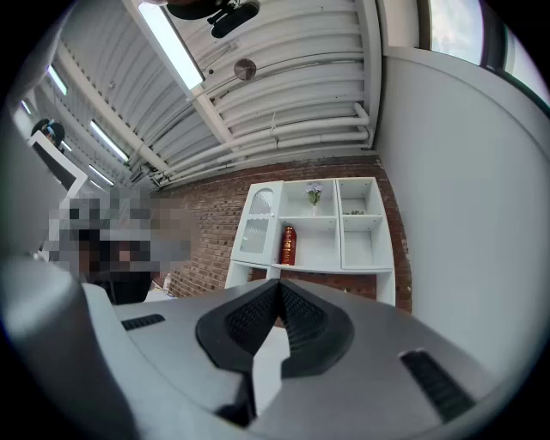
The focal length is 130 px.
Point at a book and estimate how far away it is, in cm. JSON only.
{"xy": [288, 244], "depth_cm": 85.0}
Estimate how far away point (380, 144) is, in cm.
108.8
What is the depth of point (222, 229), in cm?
143.4
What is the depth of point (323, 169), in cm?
135.4
